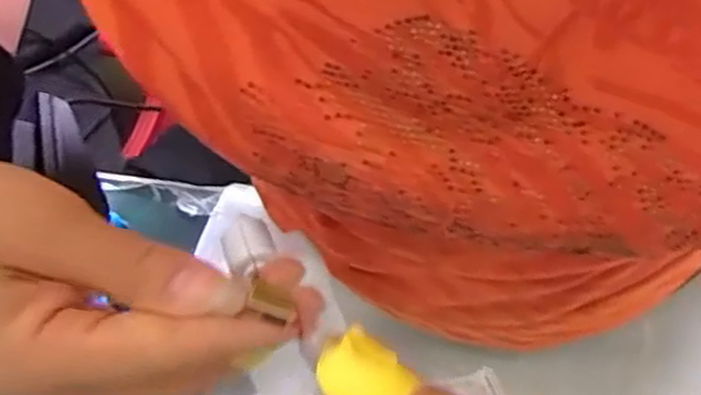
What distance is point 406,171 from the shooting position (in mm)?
236

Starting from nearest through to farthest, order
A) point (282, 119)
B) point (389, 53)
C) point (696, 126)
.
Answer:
1. point (696, 126)
2. point (389, 53)
3. point (282, 119)

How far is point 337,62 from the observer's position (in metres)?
0.219

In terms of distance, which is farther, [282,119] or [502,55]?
[282,119]

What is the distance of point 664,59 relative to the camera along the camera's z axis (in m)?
0.183

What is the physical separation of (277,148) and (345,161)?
22 mm

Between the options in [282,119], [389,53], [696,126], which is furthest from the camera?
[282,119]

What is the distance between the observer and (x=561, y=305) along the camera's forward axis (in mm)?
344

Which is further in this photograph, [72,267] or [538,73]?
[72,267]

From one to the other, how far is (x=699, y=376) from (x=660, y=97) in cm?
29.0

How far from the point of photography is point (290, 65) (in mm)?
226

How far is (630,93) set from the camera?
0.635 feet

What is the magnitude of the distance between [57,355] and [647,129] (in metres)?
0.178

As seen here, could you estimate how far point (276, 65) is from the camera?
227 mm

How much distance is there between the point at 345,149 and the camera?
23.5cm

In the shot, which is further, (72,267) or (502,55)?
(72,267)

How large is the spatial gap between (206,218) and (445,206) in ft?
0.990

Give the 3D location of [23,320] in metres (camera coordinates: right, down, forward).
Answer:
(-0.090, 0.034, 0.234)

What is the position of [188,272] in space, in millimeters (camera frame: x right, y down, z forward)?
(-48, 22, 245)

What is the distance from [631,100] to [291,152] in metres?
0.106

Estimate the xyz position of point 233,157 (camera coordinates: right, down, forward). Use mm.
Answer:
(-37, -14, 255)

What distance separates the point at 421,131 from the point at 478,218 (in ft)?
0.112

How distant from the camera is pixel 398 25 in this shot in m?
0.205
